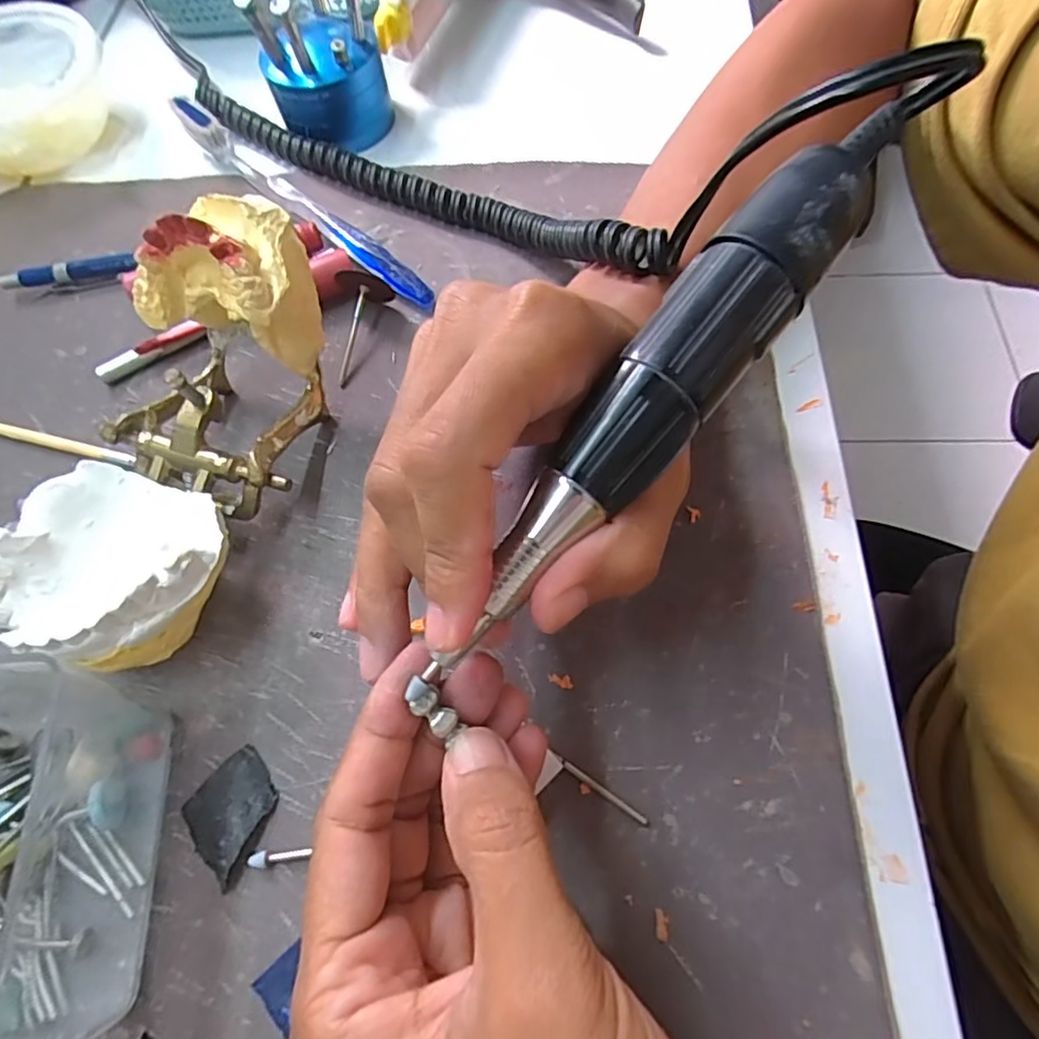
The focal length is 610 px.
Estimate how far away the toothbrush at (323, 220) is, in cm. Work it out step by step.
Opposite edges: (171, 104), (433, 307)
True span across the line of sight ≈ 15.8 cm
Span in the image = √((433 − 171)² + (307 − 104)²) = 331 px
Distance = focal length × true span ÷ span in the image = 610 × 15.8 ÷ 331 = 29.1 cm
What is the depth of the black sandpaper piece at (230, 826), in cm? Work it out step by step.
Opposite edges: (250, 745), (223, 891)
True span across the line of sight ≈ 4.6 cm
Span in the image = √((250 − 223)² + (891 − 745)²) = 148 px
Distance = focal length × true span ÷ span in the image = 610 × 4.6 ÷ 148 = 19.0 cm
